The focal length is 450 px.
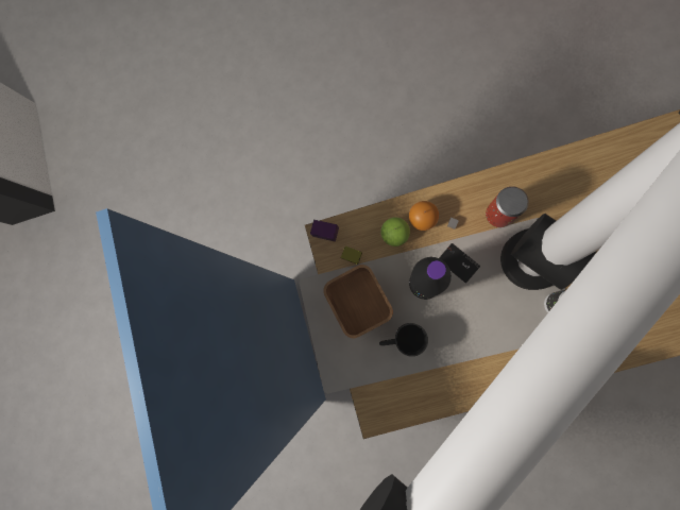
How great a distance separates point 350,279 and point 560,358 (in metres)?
0.669

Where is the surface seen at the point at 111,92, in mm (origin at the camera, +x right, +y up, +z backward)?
(-1177, 833, -2297)

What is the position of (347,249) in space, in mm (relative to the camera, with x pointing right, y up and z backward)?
(19, 14, -1073)

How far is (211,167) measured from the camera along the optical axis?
2169 mm

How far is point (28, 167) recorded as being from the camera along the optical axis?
2.147 meters

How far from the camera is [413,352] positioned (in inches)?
40.55

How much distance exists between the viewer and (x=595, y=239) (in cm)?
71.8

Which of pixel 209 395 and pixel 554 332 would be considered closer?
pixel 554 332

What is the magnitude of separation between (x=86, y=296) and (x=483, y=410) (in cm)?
217.7

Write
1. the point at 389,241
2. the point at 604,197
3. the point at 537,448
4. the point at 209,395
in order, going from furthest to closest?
1. the point at 389,241
2. the point at 209,395
3. the point at 604,197
4. the point at 537,448

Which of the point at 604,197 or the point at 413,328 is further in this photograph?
the point at 413,328

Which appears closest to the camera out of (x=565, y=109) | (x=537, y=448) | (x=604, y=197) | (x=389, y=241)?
(x=537, y=448)

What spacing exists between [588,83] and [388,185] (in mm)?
997

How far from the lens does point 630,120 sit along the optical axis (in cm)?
195.5

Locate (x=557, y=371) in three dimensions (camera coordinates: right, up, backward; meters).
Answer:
(0.211, -0.113, -0.435)

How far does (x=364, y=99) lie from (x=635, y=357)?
5.199ft

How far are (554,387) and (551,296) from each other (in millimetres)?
602

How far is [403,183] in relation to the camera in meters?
2.041

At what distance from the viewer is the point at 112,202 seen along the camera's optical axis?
7.247 feet

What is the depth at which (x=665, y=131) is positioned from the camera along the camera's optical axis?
103.9 cm

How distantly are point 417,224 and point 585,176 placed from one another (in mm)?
415

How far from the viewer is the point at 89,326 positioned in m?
2.132
